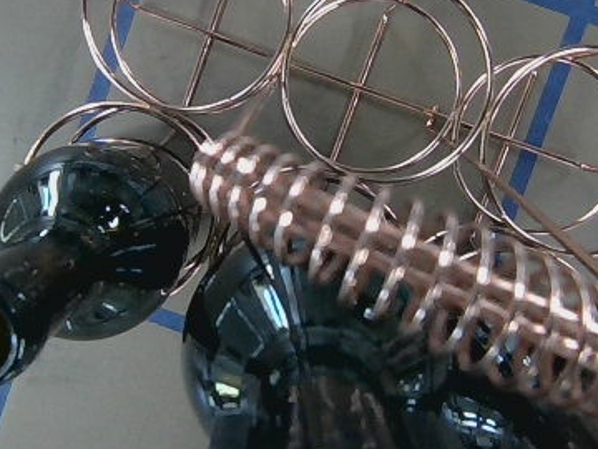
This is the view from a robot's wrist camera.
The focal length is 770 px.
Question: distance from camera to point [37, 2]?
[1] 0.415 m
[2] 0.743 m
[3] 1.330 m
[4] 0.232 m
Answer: 1

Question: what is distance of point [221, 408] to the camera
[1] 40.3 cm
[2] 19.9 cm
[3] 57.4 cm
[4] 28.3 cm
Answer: 2

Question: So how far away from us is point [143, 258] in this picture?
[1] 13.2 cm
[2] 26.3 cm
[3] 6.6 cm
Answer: 2

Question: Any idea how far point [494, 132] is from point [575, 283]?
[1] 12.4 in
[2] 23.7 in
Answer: 1

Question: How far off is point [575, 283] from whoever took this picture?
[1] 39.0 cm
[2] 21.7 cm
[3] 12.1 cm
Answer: 3

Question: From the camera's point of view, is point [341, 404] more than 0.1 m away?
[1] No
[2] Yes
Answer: 2

